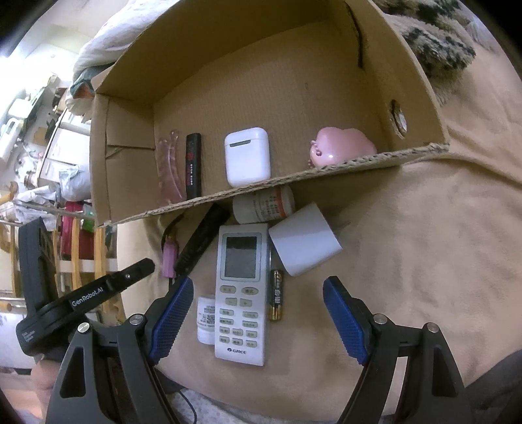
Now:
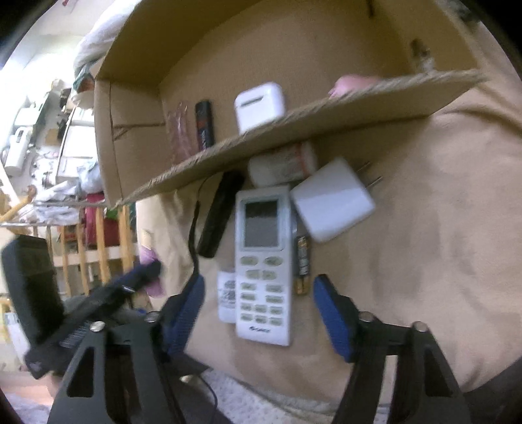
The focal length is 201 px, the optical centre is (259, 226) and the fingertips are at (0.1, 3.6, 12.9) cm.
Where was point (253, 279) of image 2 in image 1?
[231, 305]
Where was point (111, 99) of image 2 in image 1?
[107, 117]
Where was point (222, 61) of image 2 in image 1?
[217, 96]
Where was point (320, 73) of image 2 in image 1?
[306, 121]
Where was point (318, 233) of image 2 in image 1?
[291, 268]
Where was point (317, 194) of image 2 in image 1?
[292, 235]
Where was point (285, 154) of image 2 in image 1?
[266, 196]
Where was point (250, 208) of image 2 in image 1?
[230, 242]
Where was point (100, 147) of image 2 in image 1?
[94, 164]
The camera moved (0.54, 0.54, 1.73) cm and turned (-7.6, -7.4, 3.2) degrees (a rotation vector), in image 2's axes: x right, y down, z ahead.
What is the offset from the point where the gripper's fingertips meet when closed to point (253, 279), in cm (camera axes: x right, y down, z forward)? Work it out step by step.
Match in image 1: (231, 305)
Lens distortion: small
Corrected for the turn = (231, 305) rotated by (7.6, 7.4, -3.2) degrees = (261, 276)
Parallax in x = 261 − 253 = 8 px, too small to triangulate
Estimated depth ≈ 14.3 cm
Right of the camera = (x − centre x) × depth / focal length = (253 − 259) × 14.3 / 201 = -0.4 cm
Down from the camera = (y − centre y) × depth / focal length = (279 − 226) × 14.3 / 201 = 3.8 cm
From the fingertips = (right, down, depth) − fingertips = (-0.4, 3.8, 14.3) − (0.1, 3.6, 12.9) = (-0.5, 0.2, 1.4) cm
Between the fingers? maybe
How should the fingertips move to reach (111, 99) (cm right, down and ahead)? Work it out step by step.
Match in image 1: (107, 117)
Lens distortion: too large to triangulate
Estimated depth ≈ 15.7 cm
Right of the camera ≈ -18.2 cm
Down from the camera ≈ -15.4 cm
From the fingertips = (right, down, depth) − fingertips = (-18.2, -15.4, 15.7) − (0.1, 3.6, 12.9) = (-18.3, -19.0, 2.8) cm
Between the fingers? no
